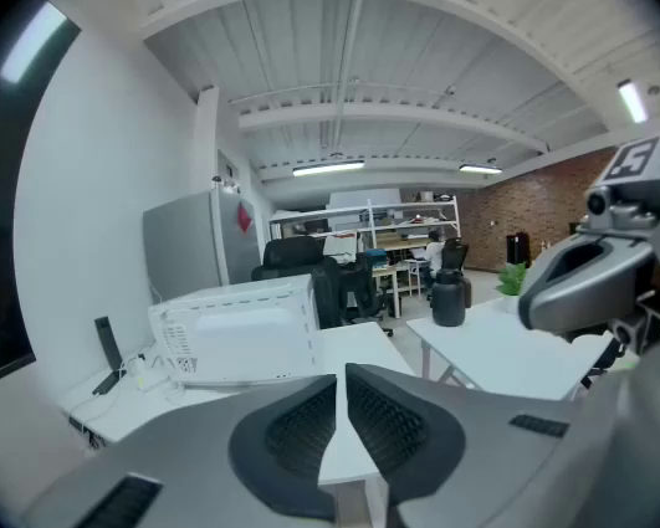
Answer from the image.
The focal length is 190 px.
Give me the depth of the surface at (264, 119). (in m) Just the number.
1.87

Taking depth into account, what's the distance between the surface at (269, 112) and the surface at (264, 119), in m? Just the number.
0.12

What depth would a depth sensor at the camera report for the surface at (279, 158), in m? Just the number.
3.03

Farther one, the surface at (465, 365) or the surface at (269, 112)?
surface at (269, 112)

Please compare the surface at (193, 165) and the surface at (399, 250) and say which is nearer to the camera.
surface at (193, 165)

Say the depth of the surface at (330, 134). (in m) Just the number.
2.55

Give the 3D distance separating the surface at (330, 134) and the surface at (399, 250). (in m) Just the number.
2.47

